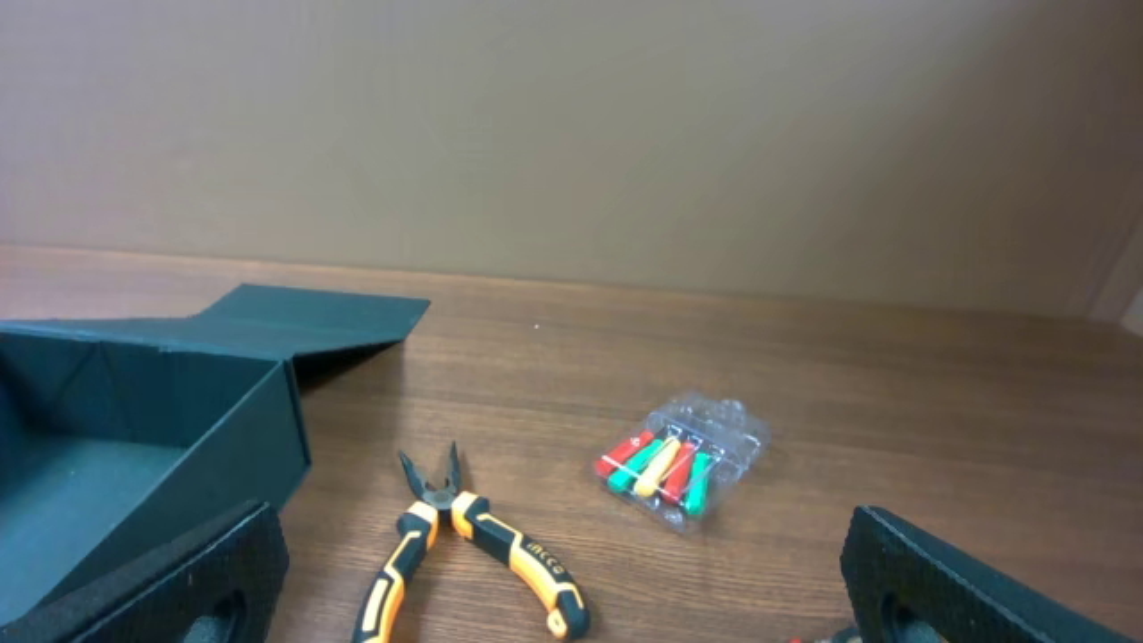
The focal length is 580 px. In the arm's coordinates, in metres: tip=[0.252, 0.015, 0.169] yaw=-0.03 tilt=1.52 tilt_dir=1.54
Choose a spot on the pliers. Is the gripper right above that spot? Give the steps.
Pliers: at (447, 506)
Where the gripper would land: below the image
Error right in the image ≈ -0.059 m
Error up in the image ≈ 0.167 m
Image right, in the arm's axes = (cos(yaw), sin(yaw)) = (cos(-0.03), sin(-0.03)) = (1.000, -0.030)
Image up, in the arm's axes = (-sin(yaw), cos(yaw)) = (0.030, 1.000)
Move = error right × image right + error up × image up = -0.059 × (1.000, -0.030) + 0.167 × (0.030, 1.000) = (-0.054, 0.169) m
Goal = tip + move = (0.252, 0.015) + (-0.054, 0.169) = (0.198, 0.184) m
Distance to move = √((-0.054)² + 0.169²) = 0.177 m
Lined up (within 0.02 m)? 0.177 ≥ 0.02, so no
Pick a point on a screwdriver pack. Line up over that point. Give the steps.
Screwdriver pack: at (672, 467)
Where the gripper would land: below the image
Error right in the image ≈ 0.071 m
Error up in the image ≈ 0.205 m
Image right, in the arm's axes = (cos(yaw), sin(yaw)) = (cos(-0.03), sin(-0.03)) = (1.000, -0.030)
Image up, in the arm's axes = (-sin(yaw), cos(yaw)) = (0.030, 1.000)
Move = error right × image right + error up × image up = 0.071 × (1.000, -0.030) + 0.205 × (0.030, 1.000) = (0.077, 0.203) m
Goal = tip + move = (0.252, 0.015) + (0.077, 0.203) = (0.329, 0.218) m
Distance to move = √(0.077² + 0.203²) = 0.217 m
Lined up to begin with (within 0.02 m)? 0.217 ≥ 0.02, so no
